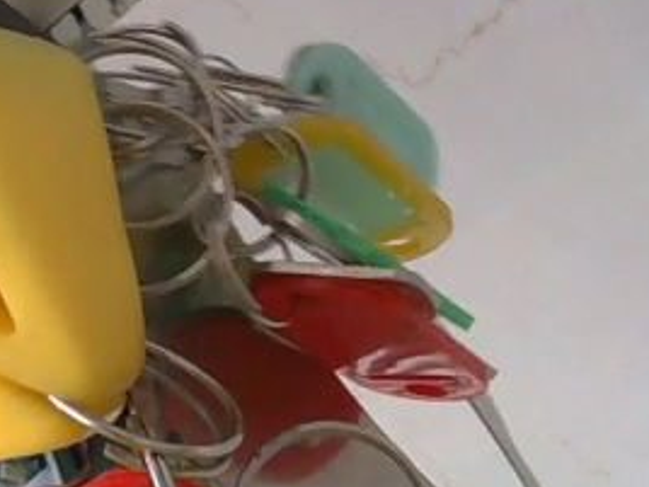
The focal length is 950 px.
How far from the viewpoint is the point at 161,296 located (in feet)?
0.382

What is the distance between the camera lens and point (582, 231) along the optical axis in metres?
0.442

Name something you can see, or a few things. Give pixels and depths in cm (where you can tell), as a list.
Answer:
- keyring (165, 117)
- red key (378, 328): 12.9 cm

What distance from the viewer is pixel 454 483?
42.6cm

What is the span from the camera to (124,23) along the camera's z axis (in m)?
0.630

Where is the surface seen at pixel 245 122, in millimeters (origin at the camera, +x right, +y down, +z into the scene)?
(-10, -16, 123)

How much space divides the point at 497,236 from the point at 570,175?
4.2cm

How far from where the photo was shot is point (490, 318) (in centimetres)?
44.6

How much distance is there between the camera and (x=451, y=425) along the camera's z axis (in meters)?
0.435

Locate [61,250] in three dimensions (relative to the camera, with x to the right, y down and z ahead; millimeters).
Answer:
(-23, 1, 83)

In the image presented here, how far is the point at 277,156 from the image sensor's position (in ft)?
0.421

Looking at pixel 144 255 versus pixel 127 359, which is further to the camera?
pixel 144 255

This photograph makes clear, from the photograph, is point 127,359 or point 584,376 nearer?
point 127,359

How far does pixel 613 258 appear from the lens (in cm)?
43.1

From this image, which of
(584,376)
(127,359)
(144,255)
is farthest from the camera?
(584,376)

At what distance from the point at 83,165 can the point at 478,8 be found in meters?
0.444

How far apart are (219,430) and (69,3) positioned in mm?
652
